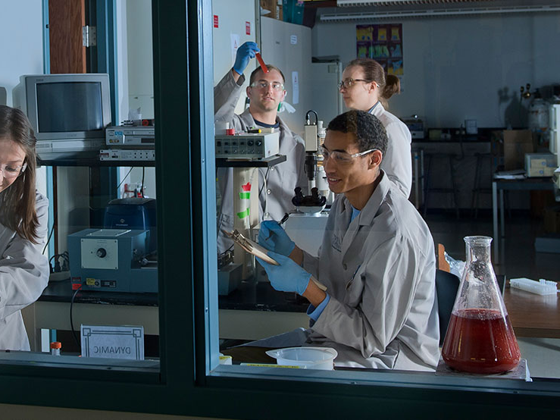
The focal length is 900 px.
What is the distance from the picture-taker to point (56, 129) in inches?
128

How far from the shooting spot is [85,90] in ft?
10.9

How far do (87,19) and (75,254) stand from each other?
139 centimetres

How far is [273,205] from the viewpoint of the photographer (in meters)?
2.51

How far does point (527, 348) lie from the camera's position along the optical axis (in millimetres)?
2139

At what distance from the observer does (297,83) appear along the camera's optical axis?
254 cm

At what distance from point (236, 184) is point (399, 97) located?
24.2 inches

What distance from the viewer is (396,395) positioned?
1198 millimetres

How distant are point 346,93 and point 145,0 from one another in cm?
111

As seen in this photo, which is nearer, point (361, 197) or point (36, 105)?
point (361, 197)

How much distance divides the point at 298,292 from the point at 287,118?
626mm

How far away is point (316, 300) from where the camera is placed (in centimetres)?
210

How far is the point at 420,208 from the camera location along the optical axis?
216 centimetres

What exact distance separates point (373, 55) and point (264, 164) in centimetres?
60

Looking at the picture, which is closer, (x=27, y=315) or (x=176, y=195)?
(x=176, y=195)

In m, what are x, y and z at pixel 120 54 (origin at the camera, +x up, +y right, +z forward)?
(0.57, -0.59, 3.26)

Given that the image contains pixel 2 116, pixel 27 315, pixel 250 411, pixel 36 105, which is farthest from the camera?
pixel 36 105

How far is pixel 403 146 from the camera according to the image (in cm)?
229

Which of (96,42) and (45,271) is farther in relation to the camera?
(96,42)

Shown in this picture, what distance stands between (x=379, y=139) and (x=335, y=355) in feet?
2.23

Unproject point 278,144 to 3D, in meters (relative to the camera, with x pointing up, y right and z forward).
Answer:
(0.19, -0.01, 2.57)

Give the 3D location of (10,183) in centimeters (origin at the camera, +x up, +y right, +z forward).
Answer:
(7, -71, 229)

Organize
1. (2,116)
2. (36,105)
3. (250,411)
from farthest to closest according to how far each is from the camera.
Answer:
(36,105)
(2,116)
(250,411)
